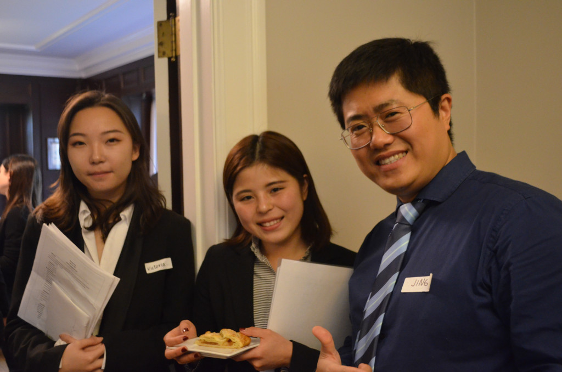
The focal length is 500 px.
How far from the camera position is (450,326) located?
104 cm

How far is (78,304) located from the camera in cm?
157

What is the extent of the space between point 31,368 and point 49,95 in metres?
6.38

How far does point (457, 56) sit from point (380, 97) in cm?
149

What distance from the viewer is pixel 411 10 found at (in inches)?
90.4

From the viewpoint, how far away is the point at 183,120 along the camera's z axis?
6.33ft

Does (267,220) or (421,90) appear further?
(267,220)

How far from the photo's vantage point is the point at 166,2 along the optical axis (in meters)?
2.01

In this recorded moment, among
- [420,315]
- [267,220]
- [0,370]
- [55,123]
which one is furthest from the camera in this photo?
[55,123]

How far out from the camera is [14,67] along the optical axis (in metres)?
6.92

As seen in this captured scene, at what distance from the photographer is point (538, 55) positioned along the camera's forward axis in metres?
2.28

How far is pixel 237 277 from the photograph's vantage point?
168cm

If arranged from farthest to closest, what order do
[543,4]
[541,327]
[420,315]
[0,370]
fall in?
[0,370], [543,4], [420,315], [541,327]

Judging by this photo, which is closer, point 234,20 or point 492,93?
point 234,20

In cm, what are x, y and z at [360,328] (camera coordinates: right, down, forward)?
(21, 37, 128)

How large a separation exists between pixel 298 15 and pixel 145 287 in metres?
1.16

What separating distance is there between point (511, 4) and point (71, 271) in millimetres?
2249

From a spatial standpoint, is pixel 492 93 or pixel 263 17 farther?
pixel 492 93

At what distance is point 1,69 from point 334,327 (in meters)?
6.94

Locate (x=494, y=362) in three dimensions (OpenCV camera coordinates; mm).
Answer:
(436, 360, 1012)

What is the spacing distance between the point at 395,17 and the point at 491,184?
4.38 feet

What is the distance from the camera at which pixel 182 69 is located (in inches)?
75.1

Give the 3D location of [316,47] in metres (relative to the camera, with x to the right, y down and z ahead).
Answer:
(0.14, -0.55, 1.97)
